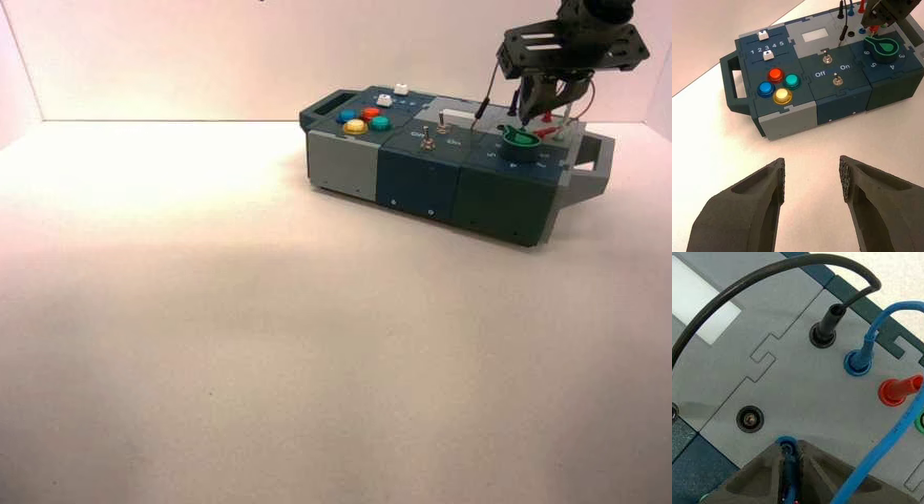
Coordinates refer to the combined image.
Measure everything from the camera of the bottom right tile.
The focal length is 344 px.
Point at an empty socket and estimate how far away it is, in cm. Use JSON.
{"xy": [750, 417], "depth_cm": 16.8}
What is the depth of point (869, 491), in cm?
8.9
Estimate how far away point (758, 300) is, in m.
0.177
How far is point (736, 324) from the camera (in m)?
0.175
